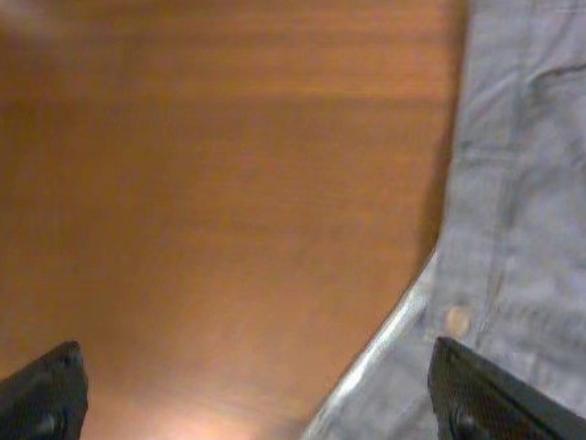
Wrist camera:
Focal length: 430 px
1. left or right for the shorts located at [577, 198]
Right for the shorts located at [577, 198].
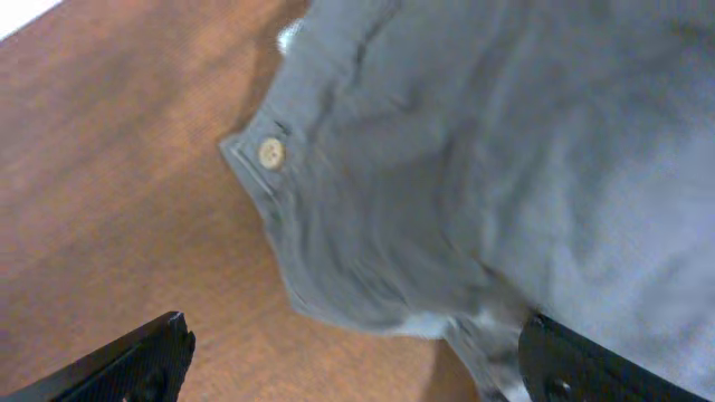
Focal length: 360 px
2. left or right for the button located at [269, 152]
Left for the button located at [269, 152].
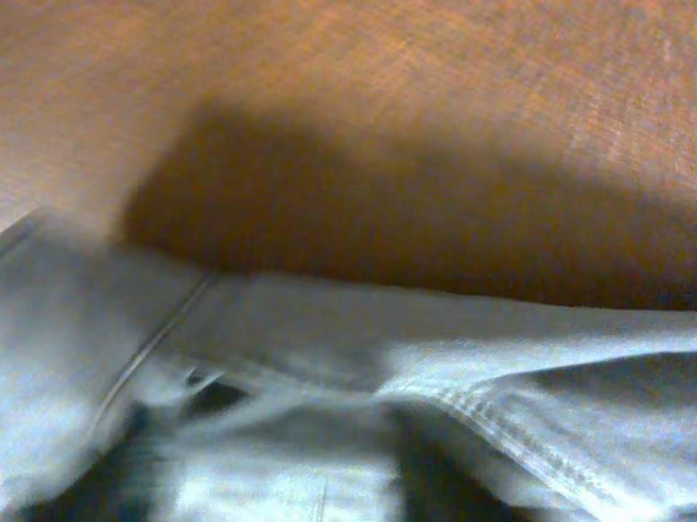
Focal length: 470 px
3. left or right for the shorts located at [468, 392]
Right for the shorts located at [468, 392].
